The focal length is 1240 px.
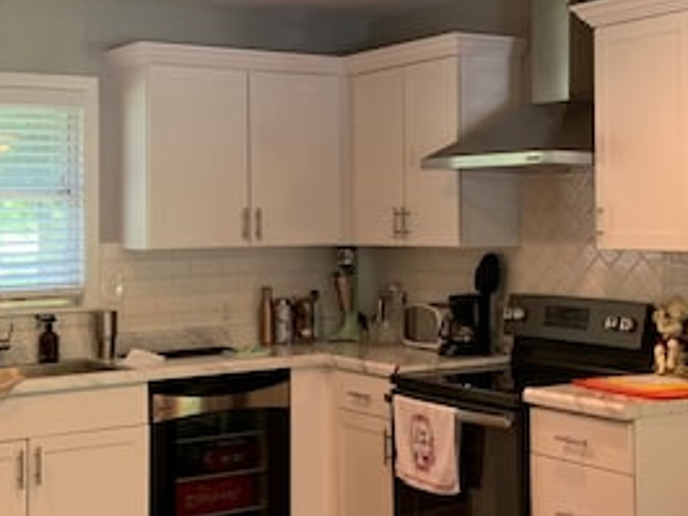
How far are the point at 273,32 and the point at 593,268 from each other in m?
1.92

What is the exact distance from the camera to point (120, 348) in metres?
5.15

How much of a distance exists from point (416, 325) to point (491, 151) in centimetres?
129

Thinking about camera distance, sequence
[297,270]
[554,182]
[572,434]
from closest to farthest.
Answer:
[572,434]
[554,182]
[297,270]

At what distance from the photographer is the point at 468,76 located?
474cm

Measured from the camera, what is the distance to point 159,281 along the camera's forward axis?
5.28 m

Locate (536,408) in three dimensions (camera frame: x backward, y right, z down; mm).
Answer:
(-3835, 597, 466)

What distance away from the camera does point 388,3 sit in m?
5.36

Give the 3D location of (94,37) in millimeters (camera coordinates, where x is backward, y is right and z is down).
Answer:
(-5145, -1024, -911)

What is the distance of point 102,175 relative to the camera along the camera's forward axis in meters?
5.18

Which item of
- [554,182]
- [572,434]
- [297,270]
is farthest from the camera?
[297,270]

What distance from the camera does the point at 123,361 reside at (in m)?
4.93

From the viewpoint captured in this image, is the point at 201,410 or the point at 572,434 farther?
the point at 201,410

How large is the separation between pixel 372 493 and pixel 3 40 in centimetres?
230

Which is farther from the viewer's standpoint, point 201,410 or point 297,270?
point 297,270

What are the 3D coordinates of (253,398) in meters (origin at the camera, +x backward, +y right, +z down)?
(-4.85, -0.35, 0.54)

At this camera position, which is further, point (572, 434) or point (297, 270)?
point (297, 270)

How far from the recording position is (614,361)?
4.34m

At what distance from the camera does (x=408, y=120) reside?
16.4ft

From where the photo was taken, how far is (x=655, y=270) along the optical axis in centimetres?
425

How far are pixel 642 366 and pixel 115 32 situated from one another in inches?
101

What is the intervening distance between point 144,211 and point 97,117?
1.60ft

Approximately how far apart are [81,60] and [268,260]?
1190 mm
